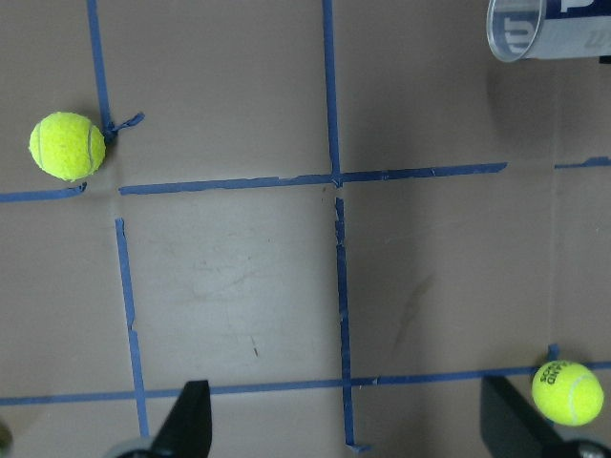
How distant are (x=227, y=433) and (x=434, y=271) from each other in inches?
12.24

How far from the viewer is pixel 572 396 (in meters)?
0.456

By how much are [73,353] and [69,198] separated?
17.9 cm

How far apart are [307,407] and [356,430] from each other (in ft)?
0.216

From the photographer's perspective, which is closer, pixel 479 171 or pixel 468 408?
pixel 479 171

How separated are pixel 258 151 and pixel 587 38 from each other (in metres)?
0.308

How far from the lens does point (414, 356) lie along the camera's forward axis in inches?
20.24

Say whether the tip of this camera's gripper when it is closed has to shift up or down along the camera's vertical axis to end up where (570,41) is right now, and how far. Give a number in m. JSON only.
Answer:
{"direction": "up", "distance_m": 0.203}

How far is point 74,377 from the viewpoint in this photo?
51.3 centimetres

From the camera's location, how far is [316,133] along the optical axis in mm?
472

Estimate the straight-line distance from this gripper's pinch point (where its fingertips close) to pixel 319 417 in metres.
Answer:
0.401

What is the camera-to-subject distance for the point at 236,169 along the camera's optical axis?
477 millimetres

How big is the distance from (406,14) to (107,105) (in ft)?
1.069

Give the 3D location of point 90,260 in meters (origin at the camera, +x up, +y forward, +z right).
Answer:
(-0.037, 0.491, -0.244)

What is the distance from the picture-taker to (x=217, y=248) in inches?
19.33

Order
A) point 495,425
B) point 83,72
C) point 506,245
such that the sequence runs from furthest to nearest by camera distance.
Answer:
point 506,245, point 83,72, point 495,425

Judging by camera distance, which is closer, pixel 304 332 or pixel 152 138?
pixel 152 138

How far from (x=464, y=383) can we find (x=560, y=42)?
37.3 centimetres

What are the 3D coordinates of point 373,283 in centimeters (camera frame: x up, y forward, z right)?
(-6.3, 50.0, 7.2)

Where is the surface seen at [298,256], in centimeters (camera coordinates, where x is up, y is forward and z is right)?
(-3.1, 49.4, -1.3)

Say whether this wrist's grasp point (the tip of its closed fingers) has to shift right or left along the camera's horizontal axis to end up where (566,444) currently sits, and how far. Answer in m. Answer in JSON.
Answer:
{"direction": "right", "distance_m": 0.052}

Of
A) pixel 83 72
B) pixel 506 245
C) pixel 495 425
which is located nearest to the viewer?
pixel 495 425

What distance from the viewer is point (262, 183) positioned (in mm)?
480

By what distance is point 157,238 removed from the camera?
1.602 feet

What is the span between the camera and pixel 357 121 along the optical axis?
0.471 meters

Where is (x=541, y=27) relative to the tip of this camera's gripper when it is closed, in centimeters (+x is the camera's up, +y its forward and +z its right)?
(21.0, 17.1, 16.3)

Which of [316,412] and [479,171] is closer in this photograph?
[479,171]
